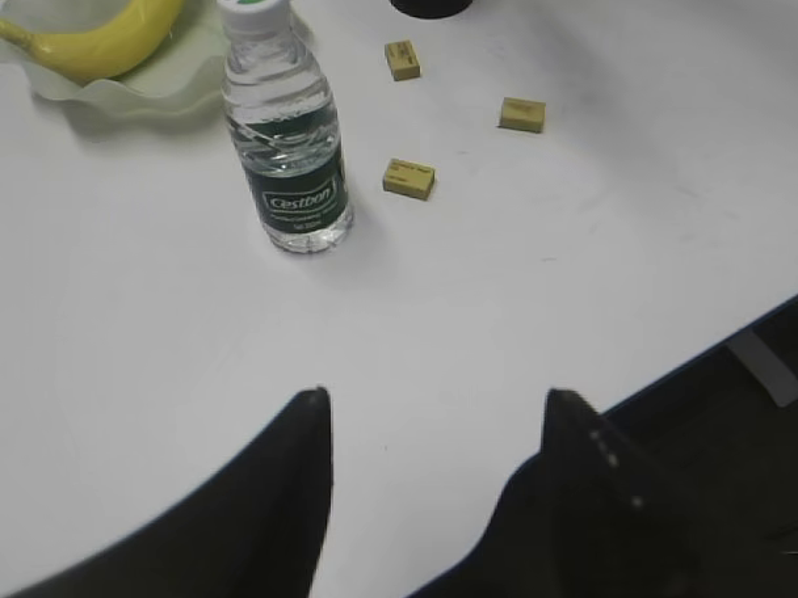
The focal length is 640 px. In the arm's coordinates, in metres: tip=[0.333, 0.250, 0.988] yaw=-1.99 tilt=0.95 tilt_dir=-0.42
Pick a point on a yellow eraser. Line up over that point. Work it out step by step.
Yellow eraser: at (410, 180)
Where the gripper would land: (421, 595)
Error right in the image ≈ -0.010 m
Error up in the image ≈ 0.248 m
Image right, in the arm's axes = (cos(yaw), sin(yaw)) = (cos(-1.99), sin(-1.99)) = (-0.407, -0.913)
Image up, in the arm's axes = (-sin(yaw), cos(yaw)) = (0.913, -0.407)
Move = error right × image right + error up × image up = -0.010 × (-0.407, -0.913) + 0.248 × (0.913, -0.407) = (0.230, -0.092) m
New position = tip + move = (0.333, 0.250) + (0.230, -0.092) = (0.563, 0.158) m
Distance to move = √(0.230² + (-0.092)²) = 0.248 m
Lined up to begin with (within 0.02 m)? 0.248 ≥ 0.02, so no
